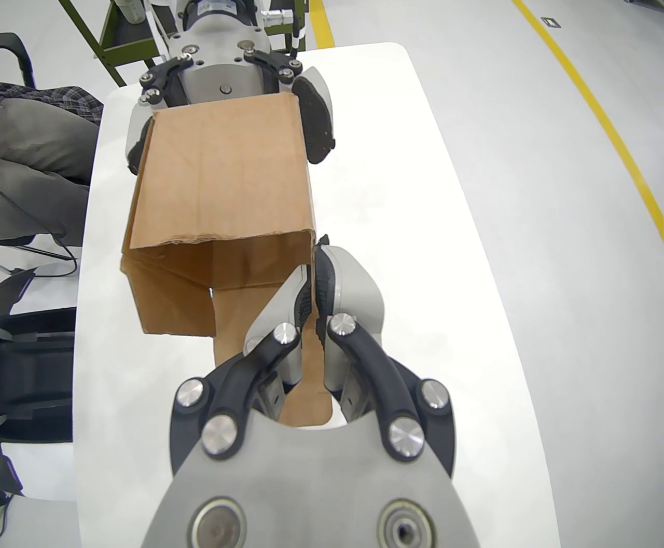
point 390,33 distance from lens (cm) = 137.3
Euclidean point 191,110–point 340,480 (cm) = 16.2
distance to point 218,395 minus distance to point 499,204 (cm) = -101.3
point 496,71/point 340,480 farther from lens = point 496,71
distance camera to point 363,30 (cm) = 137.0
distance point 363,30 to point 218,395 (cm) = 193.2
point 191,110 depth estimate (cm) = 12.5
